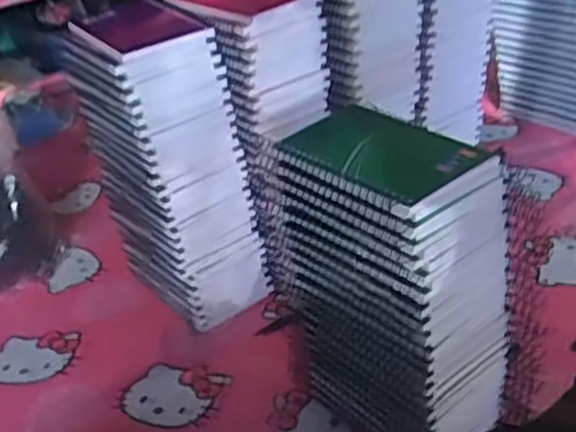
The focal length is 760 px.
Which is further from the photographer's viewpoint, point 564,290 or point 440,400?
point 564,290

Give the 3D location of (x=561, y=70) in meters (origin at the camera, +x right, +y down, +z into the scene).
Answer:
(0.366, -0.196, 1.017)

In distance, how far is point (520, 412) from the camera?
59.3 centimetres

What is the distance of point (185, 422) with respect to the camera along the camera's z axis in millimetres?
640

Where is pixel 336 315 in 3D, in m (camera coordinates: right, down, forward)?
(0.035, 0.072, 0.547)

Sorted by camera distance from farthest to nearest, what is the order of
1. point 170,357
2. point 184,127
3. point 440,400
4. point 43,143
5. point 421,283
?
point 43,143 > point 170,357 > point 184,127 > point 440,400 > point 421,283

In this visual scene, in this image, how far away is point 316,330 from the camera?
1.923ft

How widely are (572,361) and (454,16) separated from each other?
1.199 ft

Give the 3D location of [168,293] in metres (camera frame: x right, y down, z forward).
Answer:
(-0.117, 0.076, 0.737)

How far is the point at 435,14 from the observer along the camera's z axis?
0.76 meters

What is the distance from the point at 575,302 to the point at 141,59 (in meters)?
0.46

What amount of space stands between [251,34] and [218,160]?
0.12 metres

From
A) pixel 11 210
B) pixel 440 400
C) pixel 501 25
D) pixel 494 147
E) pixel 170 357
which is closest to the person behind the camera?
pixel 440 400

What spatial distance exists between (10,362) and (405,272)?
1.462 ft

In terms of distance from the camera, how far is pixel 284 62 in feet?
2.22

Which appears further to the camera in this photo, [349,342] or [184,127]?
[184,127]

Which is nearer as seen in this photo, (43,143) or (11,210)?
(11,210)

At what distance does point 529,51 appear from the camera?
0.98m

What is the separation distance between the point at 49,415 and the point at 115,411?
0.06 meters

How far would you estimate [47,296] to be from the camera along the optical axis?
81.5cm

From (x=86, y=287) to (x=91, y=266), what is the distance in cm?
3.7

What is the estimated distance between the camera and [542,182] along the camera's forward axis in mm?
921

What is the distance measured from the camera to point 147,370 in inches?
27.49
